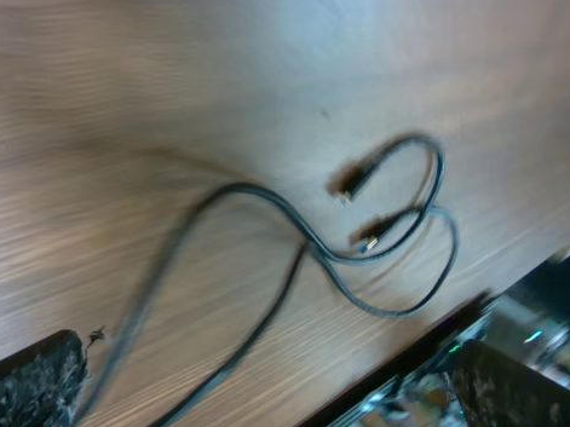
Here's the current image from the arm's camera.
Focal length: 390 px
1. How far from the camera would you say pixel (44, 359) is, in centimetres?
7.7 centimetres.
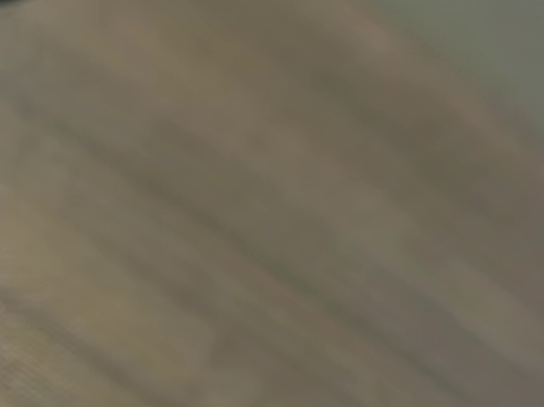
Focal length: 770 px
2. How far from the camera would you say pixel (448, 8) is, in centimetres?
54.8 centimetres.
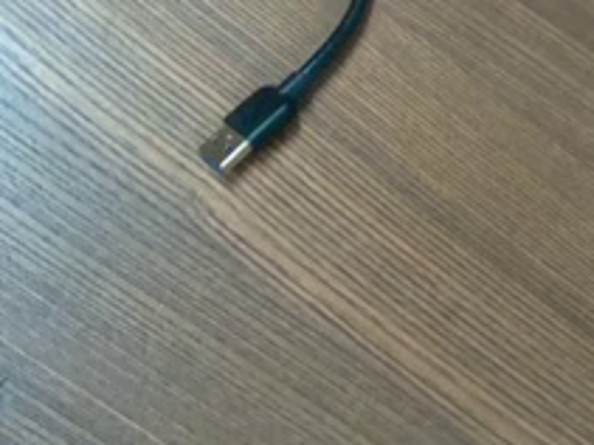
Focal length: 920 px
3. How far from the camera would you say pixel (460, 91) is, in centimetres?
31.4 centimetres.
